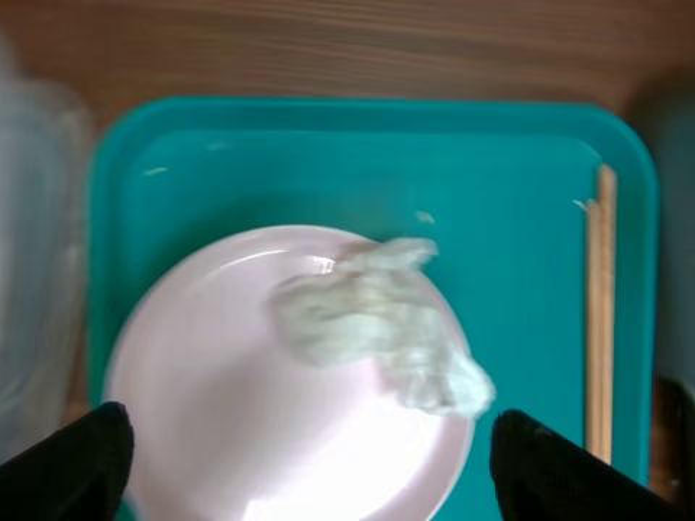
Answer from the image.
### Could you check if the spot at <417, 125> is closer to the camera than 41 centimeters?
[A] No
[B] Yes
[B]

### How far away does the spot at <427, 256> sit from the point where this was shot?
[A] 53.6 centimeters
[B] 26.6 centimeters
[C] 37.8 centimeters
[B]

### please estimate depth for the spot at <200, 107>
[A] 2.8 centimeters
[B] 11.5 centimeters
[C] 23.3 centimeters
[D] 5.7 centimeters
[C]

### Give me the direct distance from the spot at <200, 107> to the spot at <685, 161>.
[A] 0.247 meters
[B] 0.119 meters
[A]

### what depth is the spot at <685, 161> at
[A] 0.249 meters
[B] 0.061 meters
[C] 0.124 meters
[A]

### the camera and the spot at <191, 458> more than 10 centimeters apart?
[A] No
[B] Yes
[B]

